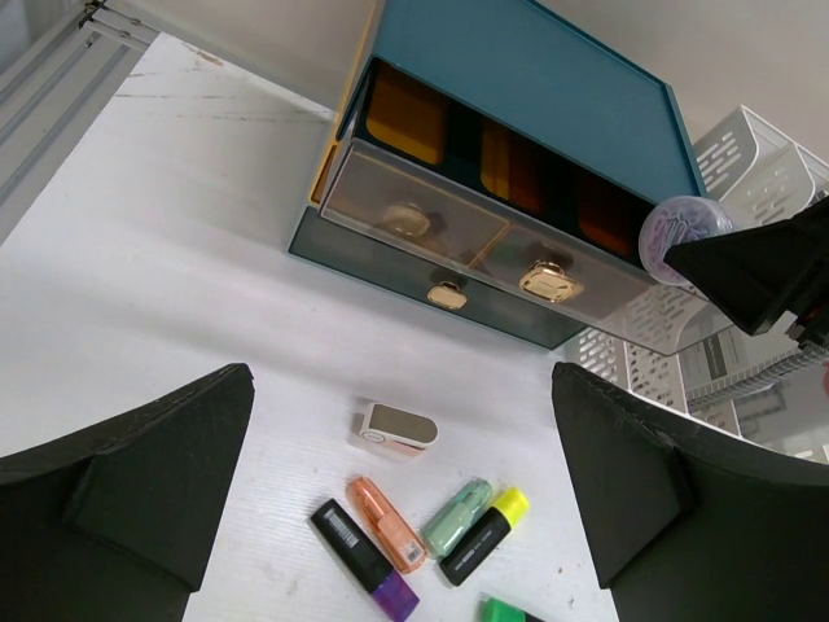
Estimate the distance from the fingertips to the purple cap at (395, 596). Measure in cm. 30.3 centimetres
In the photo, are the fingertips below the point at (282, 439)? no
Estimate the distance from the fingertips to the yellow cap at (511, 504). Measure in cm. 36.3 centimetres
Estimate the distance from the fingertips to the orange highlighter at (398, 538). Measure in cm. 30.2 centimetres
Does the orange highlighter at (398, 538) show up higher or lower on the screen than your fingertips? lower
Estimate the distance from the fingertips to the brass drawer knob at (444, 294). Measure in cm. 36.5 centimetres
